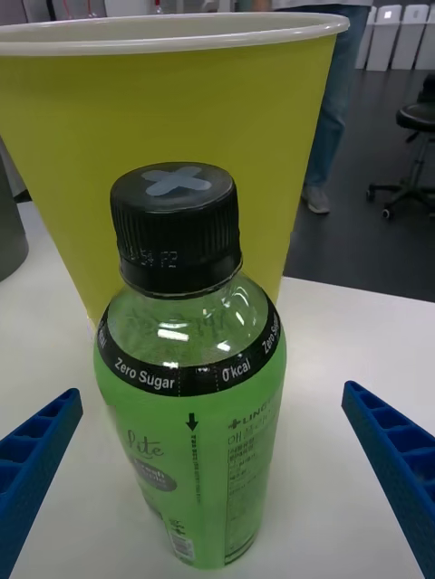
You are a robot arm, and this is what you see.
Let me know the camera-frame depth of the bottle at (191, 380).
3.5 in.
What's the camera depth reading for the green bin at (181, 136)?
5.9 in.
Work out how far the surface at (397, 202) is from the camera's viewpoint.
73.0 in.
